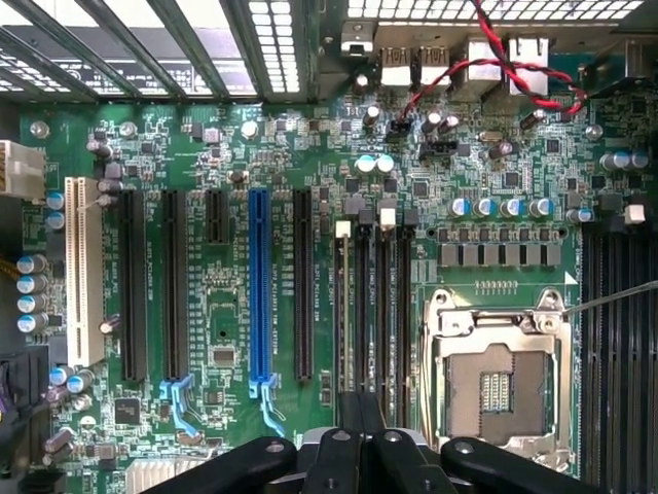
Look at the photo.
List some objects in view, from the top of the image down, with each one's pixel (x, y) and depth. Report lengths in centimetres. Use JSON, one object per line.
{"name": "cylindrical capacitor", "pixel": [372, 113], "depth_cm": 18.8}
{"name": "cylindrical capacitor", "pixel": [537, 116], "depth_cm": 19.0}
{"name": "cylindrical capacitor", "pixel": [100, 149], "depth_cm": 18.6}
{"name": "cylindrical capacitor", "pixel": [500, 150], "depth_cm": 19.1}
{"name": "cylindrical capacitor", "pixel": [619, 161], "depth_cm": 19.5}
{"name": "black RAM slot", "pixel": [302, 203], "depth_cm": 18.8}
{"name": "cylindrical capacitor", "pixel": [510, 208], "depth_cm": 19.4}
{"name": "cylindrical capacitor", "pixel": [541, 208], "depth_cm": 19.4}
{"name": "black RAM slot", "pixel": [217, 209], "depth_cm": 18.8}
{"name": "cylindrical capacitor", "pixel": [55, 220], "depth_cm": 18.7}
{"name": "cylindrical capacitor", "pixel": [34, 263], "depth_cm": 18.8}
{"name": "black RAM slot", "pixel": [132, 268], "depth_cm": 19.0}
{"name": "cylindrical capacitor", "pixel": [29, 284], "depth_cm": 18.7}
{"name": "white PCI slot", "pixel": [84, 291], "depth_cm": 18.2}
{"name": "black RAM slot", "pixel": [175, 292], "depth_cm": 19.5}
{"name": "cylindrical capacitor", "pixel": [30, 304], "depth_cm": 18.7}
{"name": "cylindrical capacitor", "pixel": [35, 322], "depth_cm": 18.9}
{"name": "cylindrical capacitor", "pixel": [59, 376], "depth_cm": 19.0}
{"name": "cylindrical capacitor", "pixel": [83, 379], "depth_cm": 19.1}
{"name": "cylindrical capacitor", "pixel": [63, 435], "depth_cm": 19.4}

